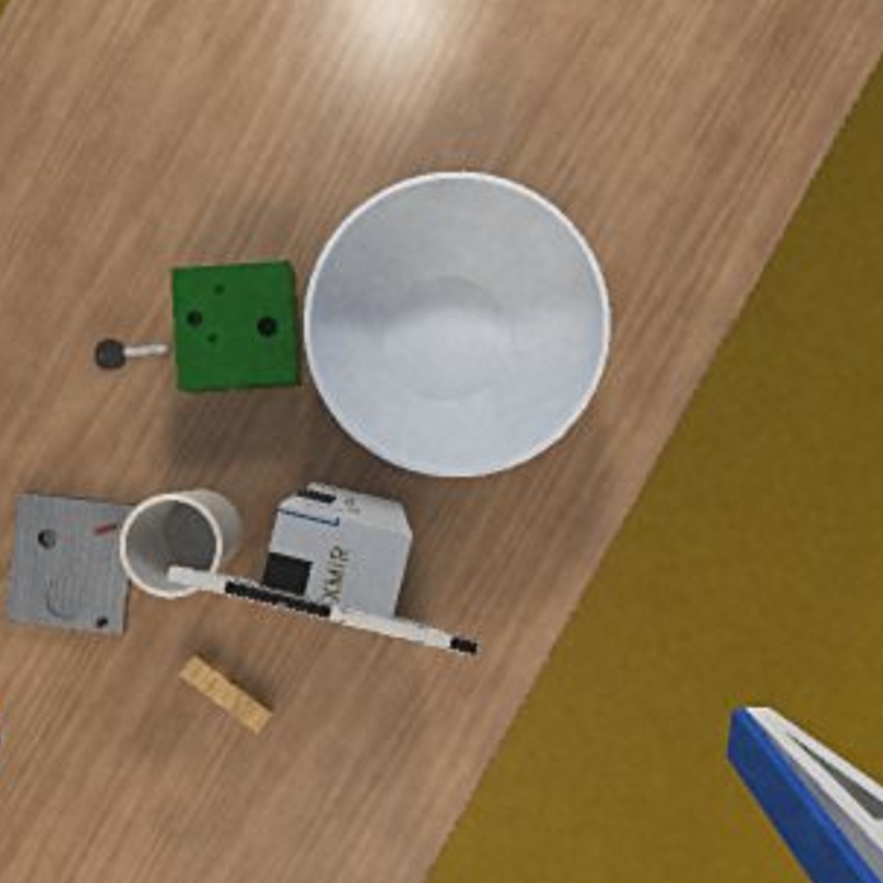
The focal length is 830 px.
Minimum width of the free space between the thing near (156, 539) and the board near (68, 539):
0.016 m
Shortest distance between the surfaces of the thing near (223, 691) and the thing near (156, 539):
0.054 m
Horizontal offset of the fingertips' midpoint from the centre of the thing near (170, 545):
0.125 m
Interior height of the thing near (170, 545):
0.082 m
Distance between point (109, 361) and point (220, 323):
0.098 m
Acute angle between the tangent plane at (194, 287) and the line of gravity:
90°
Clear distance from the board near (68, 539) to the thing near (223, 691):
0.049 m
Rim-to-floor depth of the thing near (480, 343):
0.073 m
